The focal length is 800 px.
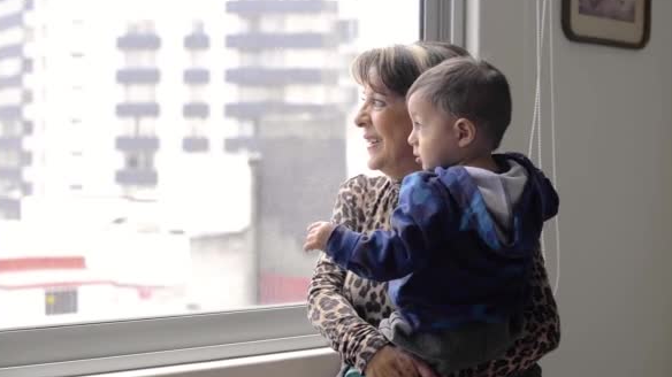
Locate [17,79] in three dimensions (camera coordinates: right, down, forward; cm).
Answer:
(-66, -23, 167)

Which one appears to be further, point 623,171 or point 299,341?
point 623,171

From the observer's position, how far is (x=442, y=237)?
1.28 metres

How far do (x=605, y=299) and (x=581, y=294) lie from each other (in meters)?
0.12

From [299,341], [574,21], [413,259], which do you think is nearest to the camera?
[413,259]

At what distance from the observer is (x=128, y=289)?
1836 millimetres

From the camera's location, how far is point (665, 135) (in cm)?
260

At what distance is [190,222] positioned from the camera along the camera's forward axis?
6.24 feet

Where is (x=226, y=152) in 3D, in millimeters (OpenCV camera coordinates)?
(-264, -87, 1935)

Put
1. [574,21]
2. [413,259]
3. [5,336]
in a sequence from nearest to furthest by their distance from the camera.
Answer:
[413,259]
[5,336]
[574,21]

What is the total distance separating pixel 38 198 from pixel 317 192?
684 millimetres

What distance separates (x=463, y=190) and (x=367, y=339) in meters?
0.32

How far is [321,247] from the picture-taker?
1285 millimetres

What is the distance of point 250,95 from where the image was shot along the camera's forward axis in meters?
1.96

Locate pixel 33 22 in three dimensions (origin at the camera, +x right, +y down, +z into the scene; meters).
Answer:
(-0.64, -0.35, 1.70)

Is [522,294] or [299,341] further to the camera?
[299,341]

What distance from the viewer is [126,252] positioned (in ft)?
5.98

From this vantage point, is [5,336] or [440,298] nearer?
[440,298]

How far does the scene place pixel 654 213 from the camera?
259cm

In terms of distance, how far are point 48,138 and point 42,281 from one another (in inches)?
12.1

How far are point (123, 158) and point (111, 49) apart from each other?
24cm

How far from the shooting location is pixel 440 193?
1281 millimetres

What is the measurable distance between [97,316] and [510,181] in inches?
38.4
